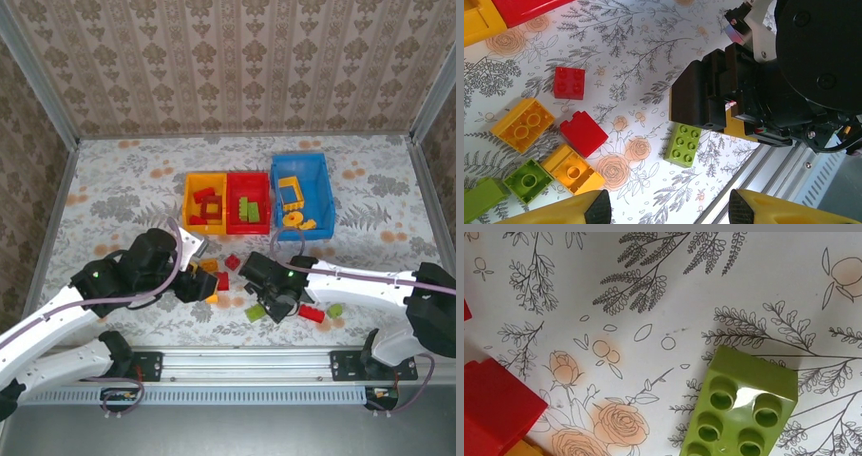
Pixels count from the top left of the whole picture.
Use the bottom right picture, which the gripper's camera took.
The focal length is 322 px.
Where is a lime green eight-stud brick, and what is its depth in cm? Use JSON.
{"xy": [736, 428], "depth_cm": 11.2}
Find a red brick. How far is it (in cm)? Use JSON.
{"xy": [480, 412], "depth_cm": 14.4}
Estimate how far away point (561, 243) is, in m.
0.123
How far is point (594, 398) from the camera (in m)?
0.156
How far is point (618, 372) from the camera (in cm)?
14.4
